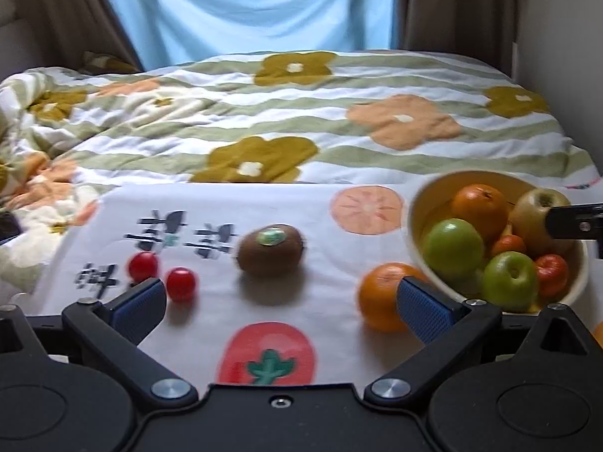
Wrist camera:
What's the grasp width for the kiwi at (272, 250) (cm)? Approximately 5.9 centimetres.
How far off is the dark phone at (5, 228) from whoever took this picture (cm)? I'd say 72.4 centimetres.
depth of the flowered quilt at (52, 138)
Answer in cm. Its depth is about 97.1 centimetres.
